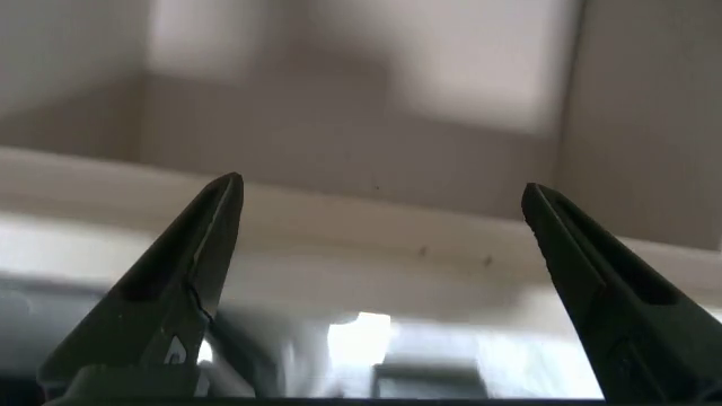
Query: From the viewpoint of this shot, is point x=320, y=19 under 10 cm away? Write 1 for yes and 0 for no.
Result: 0
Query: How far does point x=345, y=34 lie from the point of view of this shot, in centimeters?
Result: Depth: 27.3 cm.
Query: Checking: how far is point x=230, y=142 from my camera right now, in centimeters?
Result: 26.4 cm.
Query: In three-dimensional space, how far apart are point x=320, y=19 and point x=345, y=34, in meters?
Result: About 0.022 m.
